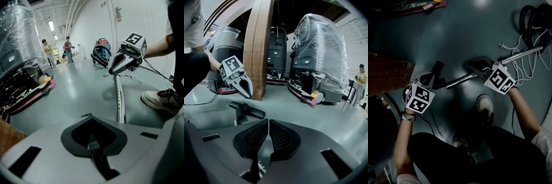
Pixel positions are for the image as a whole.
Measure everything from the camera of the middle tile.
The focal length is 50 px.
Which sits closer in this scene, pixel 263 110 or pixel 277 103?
pixel 263 110

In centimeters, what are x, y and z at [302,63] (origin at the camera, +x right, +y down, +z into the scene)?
(32.6, -35.2, 60.3)

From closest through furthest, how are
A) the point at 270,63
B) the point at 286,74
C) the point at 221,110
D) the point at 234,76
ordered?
the point at 234,76 → the point at 221,110 → the point at 270,63 → the point at 286,74

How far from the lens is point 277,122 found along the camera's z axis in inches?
3.68

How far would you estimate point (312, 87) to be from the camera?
542 millimetres

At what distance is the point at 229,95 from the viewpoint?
0.41m

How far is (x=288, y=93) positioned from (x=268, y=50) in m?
0.52

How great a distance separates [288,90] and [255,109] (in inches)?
23.16

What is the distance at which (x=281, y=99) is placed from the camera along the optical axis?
517 millimetres

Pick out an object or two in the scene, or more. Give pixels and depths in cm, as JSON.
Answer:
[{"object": "nozzle", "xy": [247, 110], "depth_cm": 26.6}]

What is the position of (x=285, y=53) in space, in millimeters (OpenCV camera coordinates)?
(174, -669, 836)

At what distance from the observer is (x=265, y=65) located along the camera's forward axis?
399 mm

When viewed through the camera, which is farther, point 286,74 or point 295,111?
point 286,74

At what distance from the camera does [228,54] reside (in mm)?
311

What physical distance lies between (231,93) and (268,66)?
0.69 meters

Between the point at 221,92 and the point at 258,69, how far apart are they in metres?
0.43

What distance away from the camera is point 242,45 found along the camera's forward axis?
0.40 meters

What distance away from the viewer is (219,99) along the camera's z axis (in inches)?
12.37
